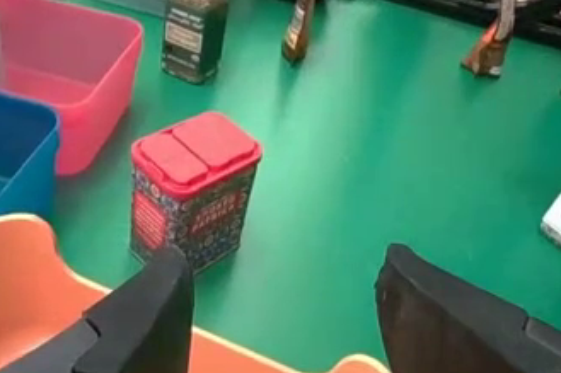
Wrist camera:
Q: Along the gripper's pointing direction, would the magenta tray at (82,45) lie beyond a 81 centimeters advance?
a: No
b: Yes
A: a
Q: Say the move that gets the fingers lined up with the magenta tray at (82,45).
a: right 13.8 centimeters, up 0.3 centimeters
b: left 13.8 centimeters, up 0.3 centimeters
A: b
